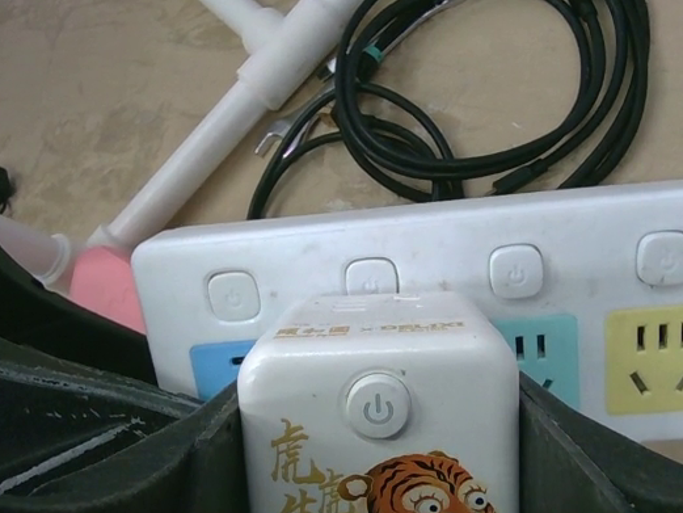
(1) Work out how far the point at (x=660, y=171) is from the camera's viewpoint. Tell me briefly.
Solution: The camera sees the point at (x=660, y=171) at a depth of 25.1 centimeters.
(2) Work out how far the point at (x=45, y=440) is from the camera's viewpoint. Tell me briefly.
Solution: The camera sees the point at (x=45, y=440) at a depth of 15.9 centimeters.
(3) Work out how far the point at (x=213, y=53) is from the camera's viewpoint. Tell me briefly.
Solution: The camera sees the point at (x=213, y=53) at a depth of 43.1 centimeters.
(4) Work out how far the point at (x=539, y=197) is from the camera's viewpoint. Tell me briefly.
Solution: The camera sees the point at (x=539, y=197) at a depth of 16.7 centimeters.
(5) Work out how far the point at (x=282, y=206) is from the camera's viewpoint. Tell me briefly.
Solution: The camera sees the point at (x=282, y=206) at a depth of 34.9 centimeters.
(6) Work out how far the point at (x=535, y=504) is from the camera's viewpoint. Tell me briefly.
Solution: The camera sees the point at (x=535, y=504) at a depth of 10.3 centimeters.
